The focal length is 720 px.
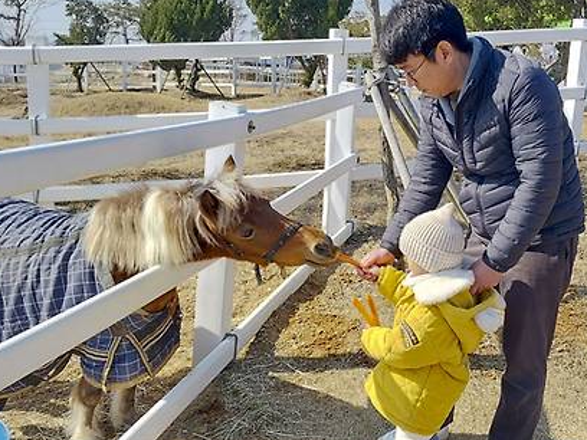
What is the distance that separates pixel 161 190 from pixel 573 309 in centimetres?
268

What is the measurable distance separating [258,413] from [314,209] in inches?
131

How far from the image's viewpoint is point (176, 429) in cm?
284

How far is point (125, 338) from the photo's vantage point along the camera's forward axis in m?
2.48

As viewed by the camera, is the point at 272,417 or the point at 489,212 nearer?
the point at 489,212

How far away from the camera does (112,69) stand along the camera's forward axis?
3550cm

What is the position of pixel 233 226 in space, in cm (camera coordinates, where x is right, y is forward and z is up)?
(-20, 241, -2)

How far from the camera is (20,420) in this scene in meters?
3.03

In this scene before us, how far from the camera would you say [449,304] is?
2.00m

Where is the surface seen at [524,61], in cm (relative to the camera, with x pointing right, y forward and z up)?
(67, 203, 46)

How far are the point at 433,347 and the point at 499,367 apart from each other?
5.01 ft

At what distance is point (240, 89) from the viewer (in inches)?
1007

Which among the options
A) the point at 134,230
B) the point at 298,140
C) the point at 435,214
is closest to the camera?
the point at 435,214

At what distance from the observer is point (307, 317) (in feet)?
12.8

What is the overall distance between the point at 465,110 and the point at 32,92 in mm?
3727

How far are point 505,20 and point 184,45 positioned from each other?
13.7 meters

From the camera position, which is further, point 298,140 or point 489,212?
point 298,140

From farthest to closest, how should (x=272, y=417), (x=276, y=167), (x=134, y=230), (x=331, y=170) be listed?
(x=276, y=167) > (x=331, y=170) > (x=272, y=417) > (x=134, y=230)

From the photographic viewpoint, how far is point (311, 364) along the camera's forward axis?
3.38 m

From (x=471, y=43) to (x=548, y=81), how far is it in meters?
0.26

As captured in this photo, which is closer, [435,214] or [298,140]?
[435,214]

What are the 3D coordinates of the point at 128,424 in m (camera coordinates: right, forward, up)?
(-0.64, 2.90, -0.81)

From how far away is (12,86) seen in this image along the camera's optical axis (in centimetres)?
2414
